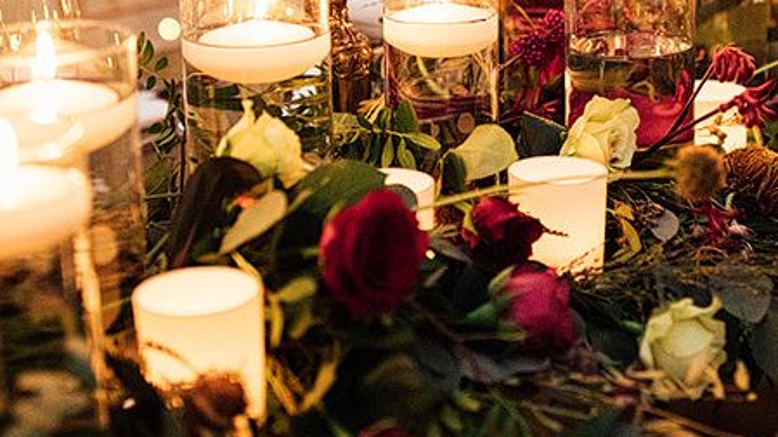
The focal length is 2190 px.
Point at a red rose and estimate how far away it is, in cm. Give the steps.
Pixel: (373, 254)
Edges: (357, 316), (389, 189)
Apparent span = √((389 − 357)² + (316 − 189)²) = 131 px
Real span ≈ 6.1 cm
Depth = focal length × real span / apparent span = 2190 × 6.1 / 131 = 102.0 cm
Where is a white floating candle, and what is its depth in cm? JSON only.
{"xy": [0, 205], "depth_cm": 94.6}
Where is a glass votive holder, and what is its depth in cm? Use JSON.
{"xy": [9, 285], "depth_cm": 95.4}
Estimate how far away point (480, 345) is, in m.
1.11
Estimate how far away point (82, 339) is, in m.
0.97
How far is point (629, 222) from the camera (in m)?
1.29
